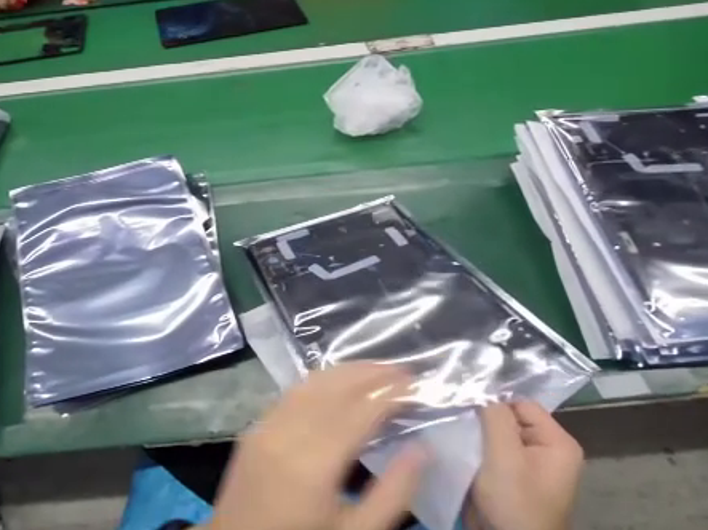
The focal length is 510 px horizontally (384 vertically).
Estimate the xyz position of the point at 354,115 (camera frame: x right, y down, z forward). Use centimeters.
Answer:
(0.1, -23.6, 58.5)

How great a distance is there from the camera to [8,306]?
1.586 feet

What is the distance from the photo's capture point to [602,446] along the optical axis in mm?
1123

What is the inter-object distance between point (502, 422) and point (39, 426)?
0.397 metres

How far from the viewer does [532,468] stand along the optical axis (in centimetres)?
35.0

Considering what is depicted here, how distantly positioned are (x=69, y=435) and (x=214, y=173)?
0.394m

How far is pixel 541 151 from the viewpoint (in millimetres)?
501

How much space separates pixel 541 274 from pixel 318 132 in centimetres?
36.1

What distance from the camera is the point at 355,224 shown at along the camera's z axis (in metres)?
0.536

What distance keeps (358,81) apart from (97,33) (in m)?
0.597

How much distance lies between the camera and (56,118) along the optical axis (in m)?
0.651

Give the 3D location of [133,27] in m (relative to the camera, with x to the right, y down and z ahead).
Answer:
(-0.393, -0.564, 0.793)

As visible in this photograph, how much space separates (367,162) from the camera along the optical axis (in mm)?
630

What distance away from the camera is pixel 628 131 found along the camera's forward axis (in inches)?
20.23

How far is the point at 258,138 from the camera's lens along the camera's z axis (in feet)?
2.151

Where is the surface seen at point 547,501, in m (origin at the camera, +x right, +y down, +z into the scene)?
(0.106, 0.174, 0.339)
